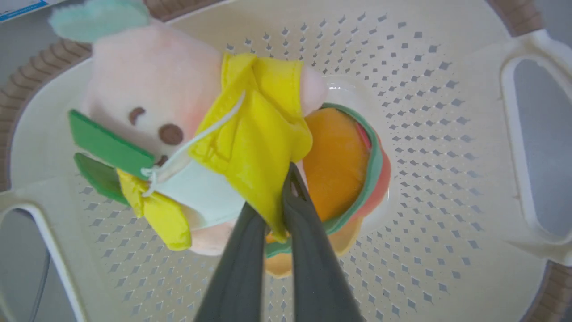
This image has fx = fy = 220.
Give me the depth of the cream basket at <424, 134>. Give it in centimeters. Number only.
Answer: 19.2
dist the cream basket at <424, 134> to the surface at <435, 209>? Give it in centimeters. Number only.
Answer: 7.0
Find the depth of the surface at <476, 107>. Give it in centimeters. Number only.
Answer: 13.4
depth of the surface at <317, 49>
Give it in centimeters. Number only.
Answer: 17.3
